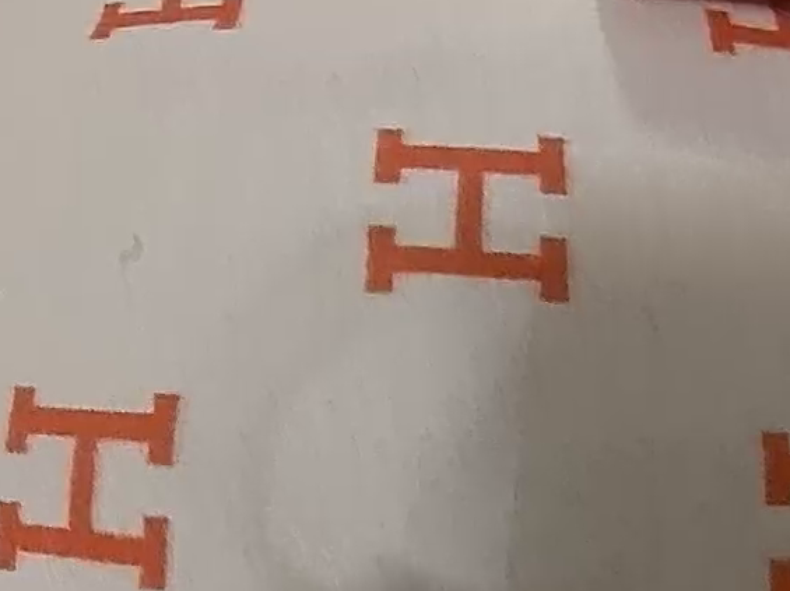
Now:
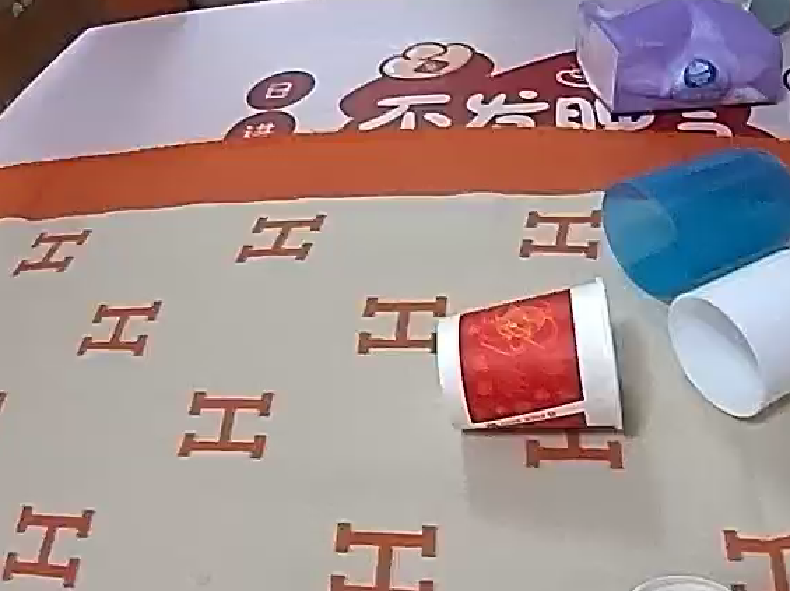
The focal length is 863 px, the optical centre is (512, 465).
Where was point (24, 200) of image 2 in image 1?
out of view
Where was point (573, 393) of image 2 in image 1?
out of view
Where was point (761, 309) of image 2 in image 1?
out of view
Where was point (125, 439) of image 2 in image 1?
[8, 29]
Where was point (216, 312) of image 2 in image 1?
out of view
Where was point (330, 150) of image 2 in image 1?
out of view
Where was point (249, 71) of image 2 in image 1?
out of view
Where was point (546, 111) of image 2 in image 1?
out of view
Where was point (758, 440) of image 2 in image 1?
out of view
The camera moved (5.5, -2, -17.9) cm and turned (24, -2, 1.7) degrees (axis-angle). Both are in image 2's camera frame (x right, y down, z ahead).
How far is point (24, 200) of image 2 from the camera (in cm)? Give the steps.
Match in image 1: out of view, so can't triangulate
Estimated depth ≈ 58.6 cm
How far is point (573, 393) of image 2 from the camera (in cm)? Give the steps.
Match in image 1: out of view, so can't triangulate
Estimated depth ≈ 38.7 cm
